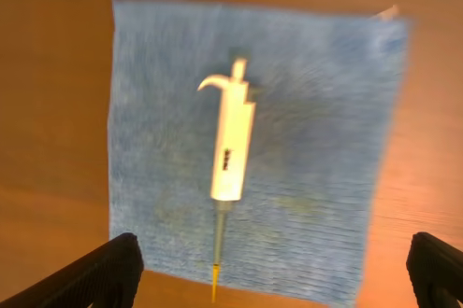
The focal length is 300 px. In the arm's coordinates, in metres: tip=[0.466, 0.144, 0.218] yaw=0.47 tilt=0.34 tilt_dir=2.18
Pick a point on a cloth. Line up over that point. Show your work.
Cloth: pixel (329, 159)
Spot straight below the gripper: (291, 147)
Gap right in the image ≈ 0.039 m
Gap up in the image ≈ -0.012 m
Image right, in the arm's axes = (cos(yaw), sin(yaw)) = (cos(0.47), sin(0.47)) = (0.892, 0.453)
Image up, in the arm's axes = (-sin(yaw), cos(yaw)) = (-0.453, 0.892)
Move = gap right × image right + gap up × image up = 0.039 × (0.892, 0.453) + (-0.012) × (-0.453, 0.892) = (0.040, 0.007) m
Goal = tip + move = (0.466, 0.144) + (0.040, 0.007) = (0.506, 0.151) m
Length of the move = √(0.040² + 0.007²) = 0.041 m
Lined up already (within 0.02 m)? 0.041 ≥ 0.02, so no
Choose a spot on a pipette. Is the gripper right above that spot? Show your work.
Pipette: pixel (231, 149)
Spot straight below the gripper: (291, 147)
Gap right in the image ≈ -0.059 m
Gap up in the image ≈ -0.001 m
Image right, in the arm's axes = (cos(yaw), sin(yaw)) = (cos(0.47), sin(0.47)) = (0.892, 0.453)
Image up, in the arm's axes = (-sin(yaw), cos(yaw)) = (-0.453, 0.892)
Move = gap right × image right + gap up × image up = -0.059 × (0.892, 0.453) + (-0.001) × (-0.453, 0.892) = (-0.052, -0.028) m
Goal = tip + move = (0.466, 0.144) + (-0.052, -0.028) = (0.414, 0.116) m
Length of the move = √((-0.052)² + (-0.028)²) = 0.059 m
Lined up (within 0.02 m)? 0.059 ≥ 0.02, so no
